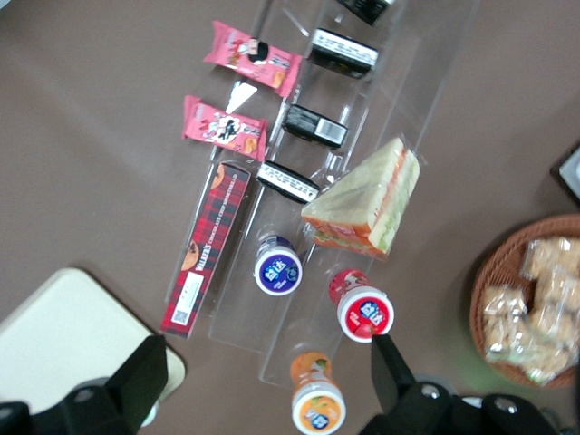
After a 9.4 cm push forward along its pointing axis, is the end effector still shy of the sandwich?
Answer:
Yes
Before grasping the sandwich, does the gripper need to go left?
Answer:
No
